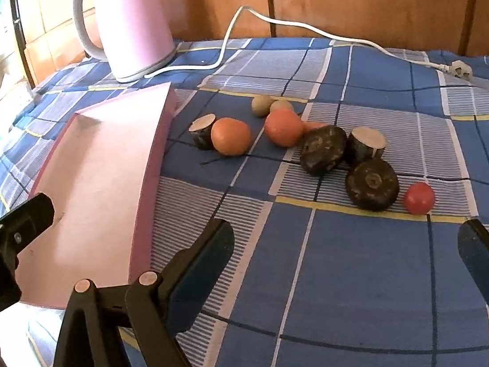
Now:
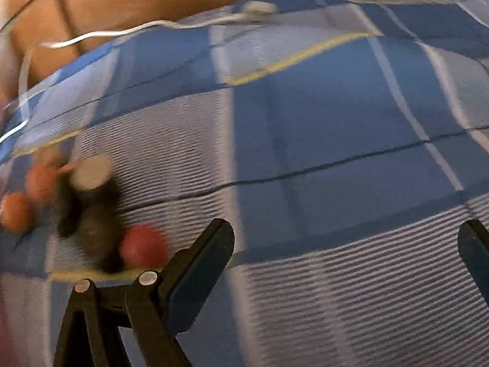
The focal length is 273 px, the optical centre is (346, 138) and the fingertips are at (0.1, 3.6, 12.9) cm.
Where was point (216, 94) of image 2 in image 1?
[444, 121]
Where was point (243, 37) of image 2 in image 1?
[460, 87]
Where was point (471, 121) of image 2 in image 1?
out of view
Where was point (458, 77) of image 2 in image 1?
out of view
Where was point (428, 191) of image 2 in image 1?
out of view
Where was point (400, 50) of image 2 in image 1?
out of view
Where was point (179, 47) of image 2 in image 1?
[400, 74]
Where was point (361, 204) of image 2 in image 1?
out of view
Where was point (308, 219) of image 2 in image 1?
out of view
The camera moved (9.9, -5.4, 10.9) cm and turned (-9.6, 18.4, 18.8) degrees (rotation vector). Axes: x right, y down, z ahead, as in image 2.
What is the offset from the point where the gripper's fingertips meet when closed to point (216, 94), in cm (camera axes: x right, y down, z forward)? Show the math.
In image 1: (444, 121)
Lens distortion: too large to triangulate
Depth by eye: about 20.4 cm
Right of the camera: about -10.7 cm
Down from the camera: about -3.6 cm
From the fingertips = (right, down, depth) - fingertips = (-10.7, -3.6, 20.4) - (0.1, 3.6, 12.9) = (-10.8, -7.2, 7.5) cm
Between the fingers? no
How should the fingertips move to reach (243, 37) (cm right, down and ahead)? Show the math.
In image 1: (460, 87)
Lens distortion: too large to triangulate
Depth by eye: about 21.9 cm
Right of the camera: about -9.1 cm
Down from the camera: about -9.0 cm
From the fingertips = (right, down, depth) - fingertips = (-9.1, -9.0, 21.9) - (0.1, 3.6, 12.9) = (-9.2, -12.6, 9.0) cm
Between the fingers? no
